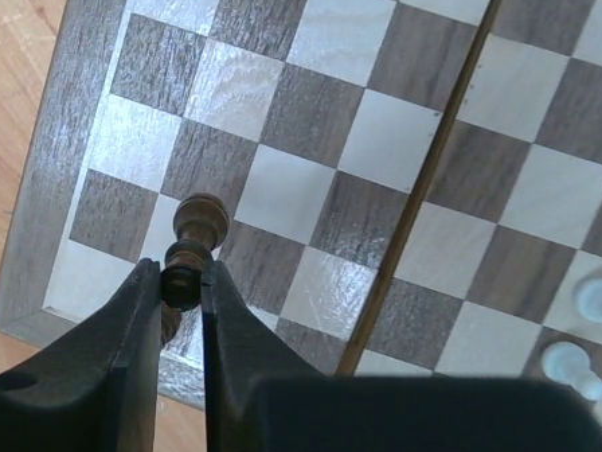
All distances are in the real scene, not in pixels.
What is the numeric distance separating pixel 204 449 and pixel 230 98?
0.546ft

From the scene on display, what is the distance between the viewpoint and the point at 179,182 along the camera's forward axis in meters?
0.217

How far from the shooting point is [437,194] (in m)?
0.219

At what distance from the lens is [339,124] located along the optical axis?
212 mm

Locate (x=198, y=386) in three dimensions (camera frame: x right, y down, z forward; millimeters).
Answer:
(-43, 66, 238)

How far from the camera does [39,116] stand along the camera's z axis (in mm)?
211

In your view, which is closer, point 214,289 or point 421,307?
point 214,289

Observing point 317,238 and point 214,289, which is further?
point 317,238

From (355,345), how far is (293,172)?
7.1cm

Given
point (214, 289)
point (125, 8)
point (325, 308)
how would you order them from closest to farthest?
1. point (214, 289)
2. point (125, 8)
3. point (325, 308)

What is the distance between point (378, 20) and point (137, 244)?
0.122 meters

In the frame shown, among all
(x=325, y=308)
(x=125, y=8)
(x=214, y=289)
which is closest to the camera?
(x=214, y=289)

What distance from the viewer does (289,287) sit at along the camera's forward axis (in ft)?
0.745

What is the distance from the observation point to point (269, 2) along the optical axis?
0.661 feet

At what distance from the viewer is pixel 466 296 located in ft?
0.749

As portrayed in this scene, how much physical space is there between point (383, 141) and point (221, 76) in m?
0.063

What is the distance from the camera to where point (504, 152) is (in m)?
0.215

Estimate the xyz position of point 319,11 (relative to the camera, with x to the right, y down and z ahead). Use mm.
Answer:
(6, -75, 202)

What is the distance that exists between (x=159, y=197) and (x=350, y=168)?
73mm

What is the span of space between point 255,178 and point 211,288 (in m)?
0.104

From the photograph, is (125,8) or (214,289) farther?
(125,8)

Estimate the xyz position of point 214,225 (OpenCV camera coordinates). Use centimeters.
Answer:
(-2.7, 0.0, 17.9)

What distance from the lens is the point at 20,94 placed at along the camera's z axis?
9.15 inches
